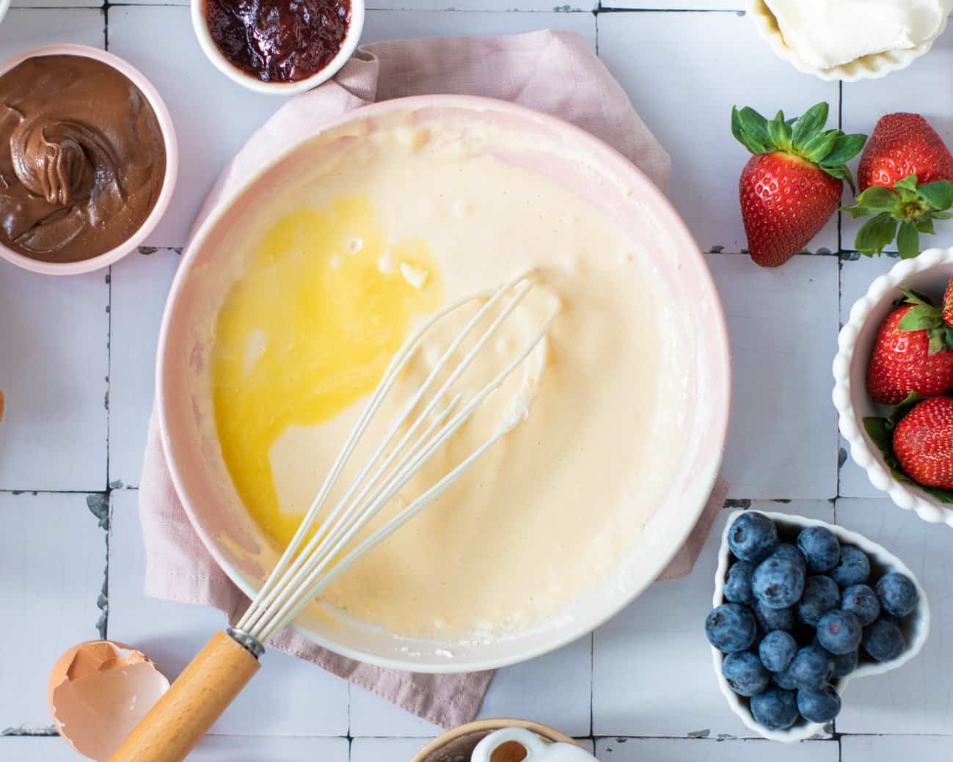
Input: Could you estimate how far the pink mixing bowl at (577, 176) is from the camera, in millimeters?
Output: 543
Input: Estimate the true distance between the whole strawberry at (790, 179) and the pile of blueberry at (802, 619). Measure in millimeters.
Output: 163
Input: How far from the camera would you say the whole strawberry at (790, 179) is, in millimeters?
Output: 530
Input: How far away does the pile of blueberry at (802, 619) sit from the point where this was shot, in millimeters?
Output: 522
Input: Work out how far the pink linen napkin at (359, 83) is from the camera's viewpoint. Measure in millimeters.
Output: 533
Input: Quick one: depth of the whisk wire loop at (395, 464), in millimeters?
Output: 542
